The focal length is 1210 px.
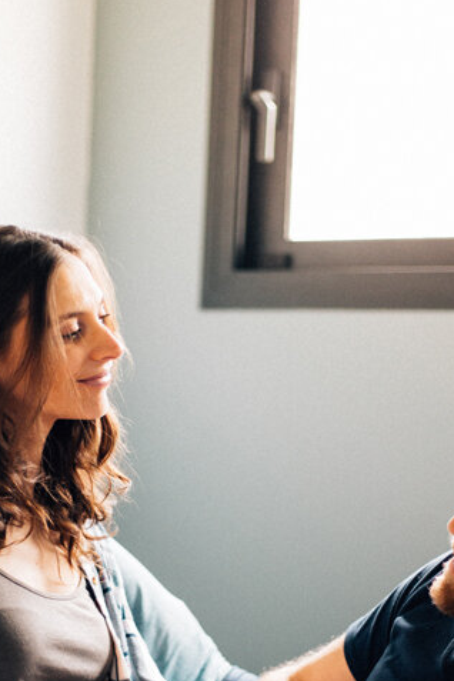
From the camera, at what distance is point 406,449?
244 cm

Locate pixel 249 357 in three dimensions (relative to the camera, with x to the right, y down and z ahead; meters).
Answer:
(0.05, 0.04, 2.66)

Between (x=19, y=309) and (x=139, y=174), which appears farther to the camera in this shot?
(x=139, y=174)

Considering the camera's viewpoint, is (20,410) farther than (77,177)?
No

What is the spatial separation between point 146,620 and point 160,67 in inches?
53.9

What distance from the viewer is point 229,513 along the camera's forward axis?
8.71 feet

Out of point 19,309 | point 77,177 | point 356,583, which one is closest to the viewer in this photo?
point 19,309

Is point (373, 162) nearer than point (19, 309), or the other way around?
point (19, 309)

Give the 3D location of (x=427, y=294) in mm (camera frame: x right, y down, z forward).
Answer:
(396, -88, 2449)

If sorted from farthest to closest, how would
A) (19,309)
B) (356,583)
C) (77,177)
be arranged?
1. (77,177)
2. (356,583)
3. (19,309)

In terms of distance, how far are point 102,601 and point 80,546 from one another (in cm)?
8

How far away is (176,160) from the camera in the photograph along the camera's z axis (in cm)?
281

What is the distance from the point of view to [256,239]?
108 inches

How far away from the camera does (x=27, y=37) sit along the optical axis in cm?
276

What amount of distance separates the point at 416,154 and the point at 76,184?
31.9 inches

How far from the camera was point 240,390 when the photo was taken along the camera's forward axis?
2669mm

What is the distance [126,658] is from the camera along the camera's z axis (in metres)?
1.58

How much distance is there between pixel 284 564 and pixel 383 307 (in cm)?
58

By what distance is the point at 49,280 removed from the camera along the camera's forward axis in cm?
155

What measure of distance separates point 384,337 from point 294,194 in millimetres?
461

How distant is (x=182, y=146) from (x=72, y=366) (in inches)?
52.2

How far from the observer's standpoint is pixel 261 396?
104 inches

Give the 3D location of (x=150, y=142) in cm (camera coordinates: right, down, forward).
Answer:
(-18, -46, 286)
